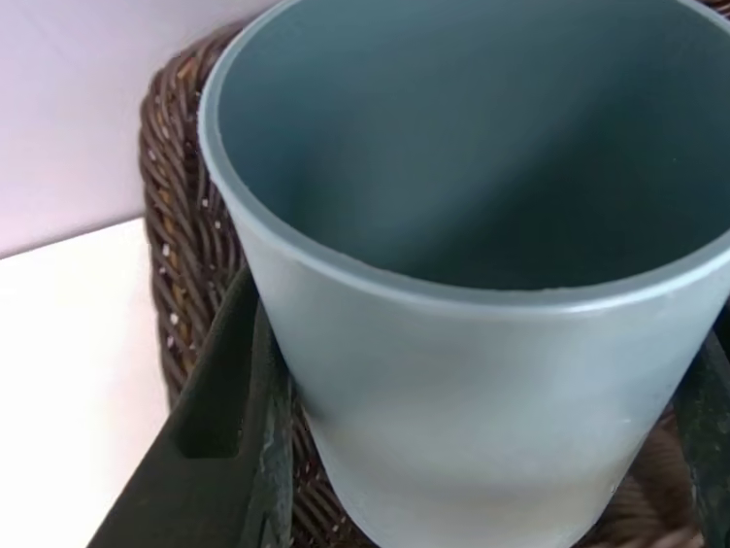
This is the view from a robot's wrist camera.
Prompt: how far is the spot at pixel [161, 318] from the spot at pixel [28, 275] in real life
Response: 19.0 cm

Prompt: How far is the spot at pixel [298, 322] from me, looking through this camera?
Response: 7.8 cm

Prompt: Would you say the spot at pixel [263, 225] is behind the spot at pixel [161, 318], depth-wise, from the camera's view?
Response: No

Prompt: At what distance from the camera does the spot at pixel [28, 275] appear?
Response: 34.9 cm

